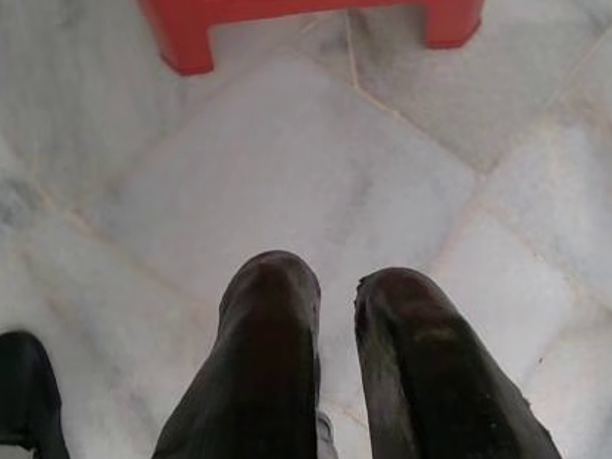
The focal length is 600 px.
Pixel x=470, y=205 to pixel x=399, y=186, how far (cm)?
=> Just about 8.0 cm.
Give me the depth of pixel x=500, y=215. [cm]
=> Estimated at 65.8 cm.
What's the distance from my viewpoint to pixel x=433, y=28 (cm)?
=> It's roughly 62.0 cm from the lens.
